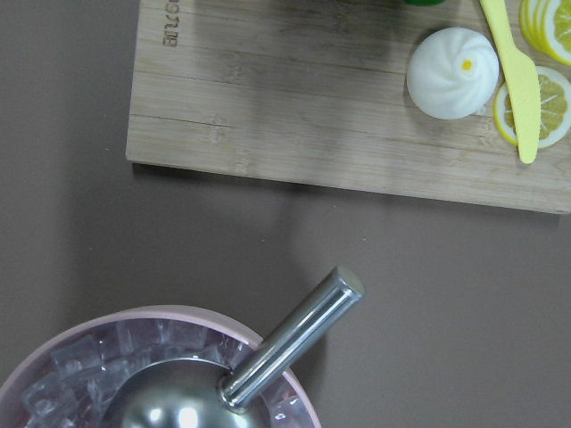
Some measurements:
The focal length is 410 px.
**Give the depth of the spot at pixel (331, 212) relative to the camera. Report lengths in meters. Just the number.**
0.318

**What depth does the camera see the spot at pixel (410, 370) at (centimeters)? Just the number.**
32.9

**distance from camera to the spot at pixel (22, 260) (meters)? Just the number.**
0.320

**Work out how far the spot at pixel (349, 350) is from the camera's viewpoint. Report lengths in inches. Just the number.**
12.9

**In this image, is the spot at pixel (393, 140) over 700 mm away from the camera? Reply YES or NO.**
NO

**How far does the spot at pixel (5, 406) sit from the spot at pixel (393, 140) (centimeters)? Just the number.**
29.5

